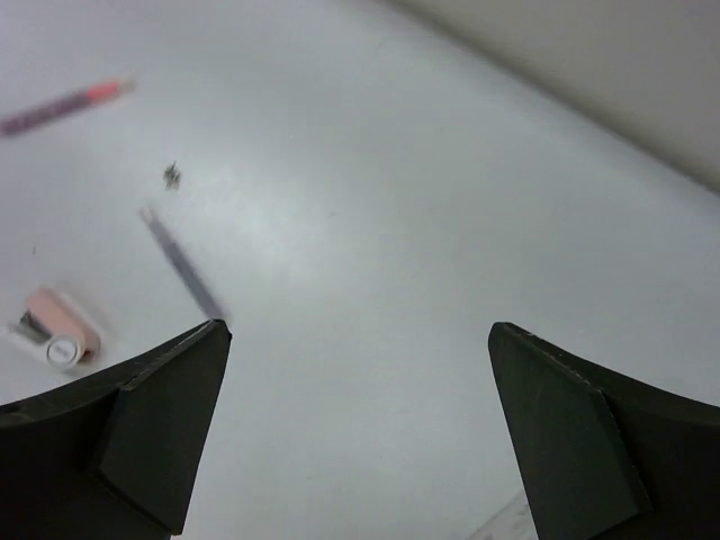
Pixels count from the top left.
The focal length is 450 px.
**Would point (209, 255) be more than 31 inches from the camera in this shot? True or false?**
false

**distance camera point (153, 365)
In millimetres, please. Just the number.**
102

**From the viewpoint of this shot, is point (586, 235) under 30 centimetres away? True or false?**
false

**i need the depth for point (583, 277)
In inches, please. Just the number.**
15.1

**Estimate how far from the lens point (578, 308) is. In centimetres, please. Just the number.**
37.8

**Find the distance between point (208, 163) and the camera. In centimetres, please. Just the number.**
36.9

